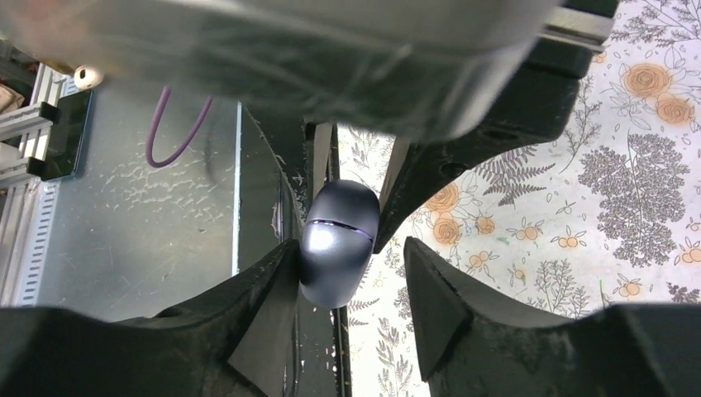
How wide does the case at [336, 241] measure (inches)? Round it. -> 1 inch
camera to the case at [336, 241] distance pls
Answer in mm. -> 129 millimeters
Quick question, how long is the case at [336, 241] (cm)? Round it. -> 5 centimeters
